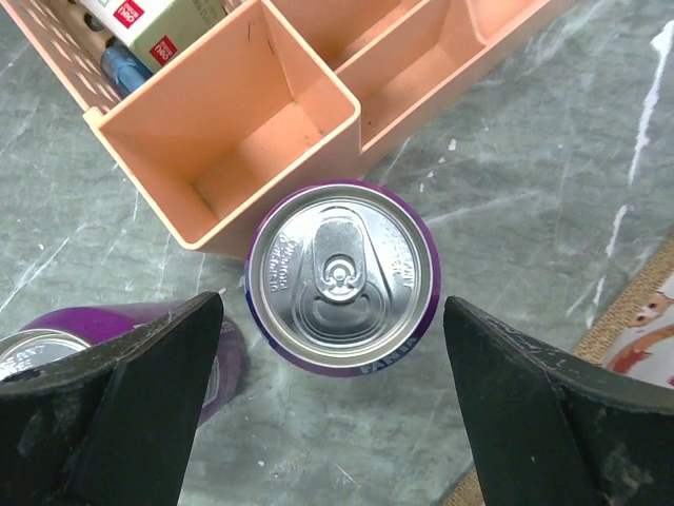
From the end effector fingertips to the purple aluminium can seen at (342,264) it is 3.3 centimeters.
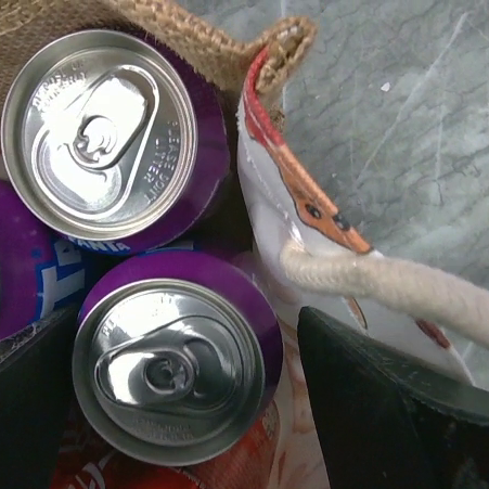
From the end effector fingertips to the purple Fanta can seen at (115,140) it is 6.8 centimeters.
